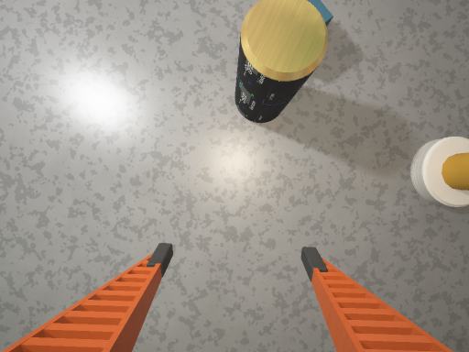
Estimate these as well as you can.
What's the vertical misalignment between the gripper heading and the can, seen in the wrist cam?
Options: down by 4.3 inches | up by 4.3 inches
up by 4.3 inches

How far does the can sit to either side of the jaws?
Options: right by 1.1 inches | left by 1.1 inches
right by 1.1 inches

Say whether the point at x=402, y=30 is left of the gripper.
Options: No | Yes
No

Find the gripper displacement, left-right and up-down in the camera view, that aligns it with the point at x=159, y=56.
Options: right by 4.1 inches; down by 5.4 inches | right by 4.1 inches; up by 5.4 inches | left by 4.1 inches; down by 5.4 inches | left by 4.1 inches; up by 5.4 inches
left by 4.1 inches; up by 5.4 inches

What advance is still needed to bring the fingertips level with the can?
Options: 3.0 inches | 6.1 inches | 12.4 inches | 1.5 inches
3.0 inches

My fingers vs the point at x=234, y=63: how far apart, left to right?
Left by 0.3 inches

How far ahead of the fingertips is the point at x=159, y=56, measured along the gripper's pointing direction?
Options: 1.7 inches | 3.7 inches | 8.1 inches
8.1 inches

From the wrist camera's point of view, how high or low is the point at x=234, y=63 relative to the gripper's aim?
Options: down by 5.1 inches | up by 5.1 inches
up by 5.1 inches

